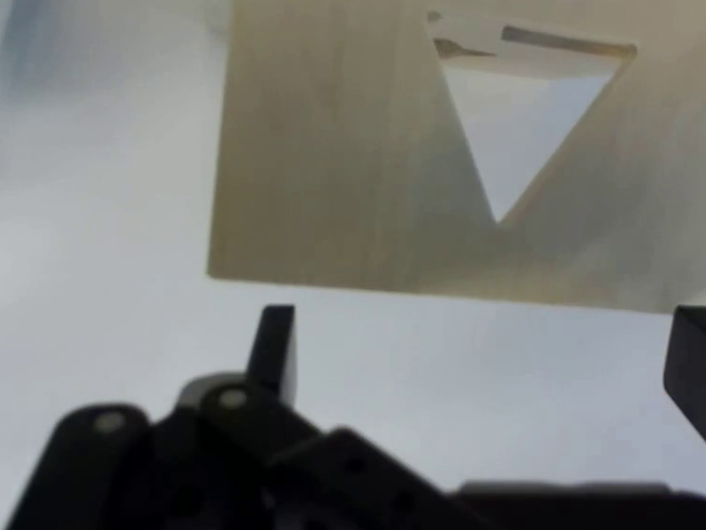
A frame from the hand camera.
(1) What's the depth to the surface at [574, 404]?
Solution: It's 11.9 in away.
(2) Camera distance of the surface at [18, 320]?
Solution: Roughly 9.8 in.
(3) Estimate the camera's range to the surface at [232, 216].
Solution: The depth is 5.5 in.
(4) How far apart are the surface at [18, 320] and the surface at [574, 404] in real space, point to point?
Solution: I'd say 8.9 in.
(5) what is distance of the surface at [504, 181] to the camera
Solution: I'd say 11.0 in.
(6) Distance of the surface at [270, 345] from the lens?
Solution: Its depth is about 5.4 in.
